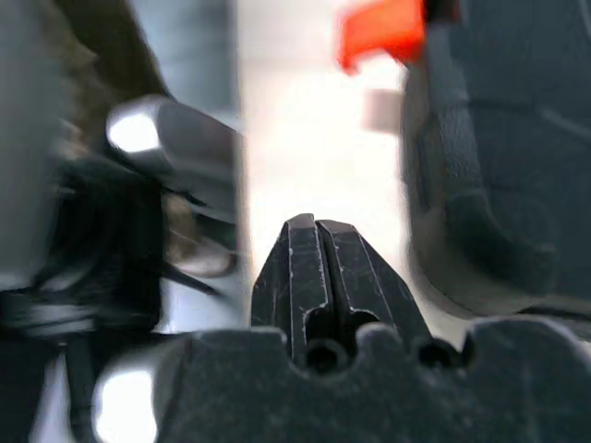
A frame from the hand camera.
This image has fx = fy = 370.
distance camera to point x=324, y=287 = 6.7 centimeters
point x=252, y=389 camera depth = 5.4 centimeters
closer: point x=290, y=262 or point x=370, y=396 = Point x=370, y=396
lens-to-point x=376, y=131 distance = 18.0 centimeters
